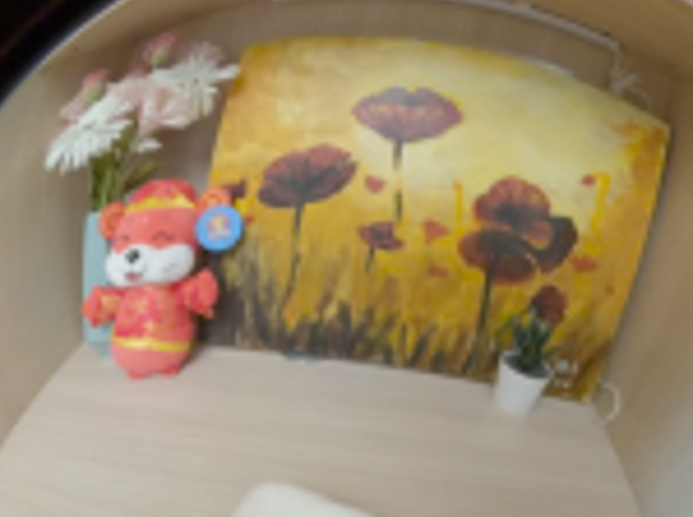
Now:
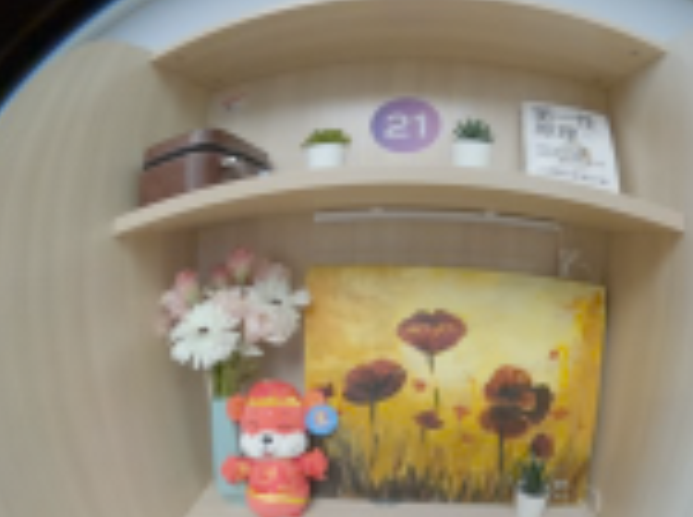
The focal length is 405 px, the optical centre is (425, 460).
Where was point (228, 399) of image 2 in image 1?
[104, 211]
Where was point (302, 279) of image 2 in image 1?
[236, 56]
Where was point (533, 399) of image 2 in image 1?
[548, 233]
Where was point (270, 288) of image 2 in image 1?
[190, 69]
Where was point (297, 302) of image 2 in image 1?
[219, 77]
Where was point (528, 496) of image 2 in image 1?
[518, 374]
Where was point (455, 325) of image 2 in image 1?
[444, 110]
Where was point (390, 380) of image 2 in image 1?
[330, 175]
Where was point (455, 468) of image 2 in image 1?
[411, 315]
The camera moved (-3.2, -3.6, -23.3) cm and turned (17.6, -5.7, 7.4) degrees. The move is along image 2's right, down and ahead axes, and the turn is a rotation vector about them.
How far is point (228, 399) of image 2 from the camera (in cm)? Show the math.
In image 1: (104, 211)
Lens distortion: too large to triangulate
Estimated depth ~ 58.8 cm
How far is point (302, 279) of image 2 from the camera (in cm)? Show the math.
In image 1: (236, 56)
Lens distortion: too large to triangulate
Estimated depth ~ 61.2 cm
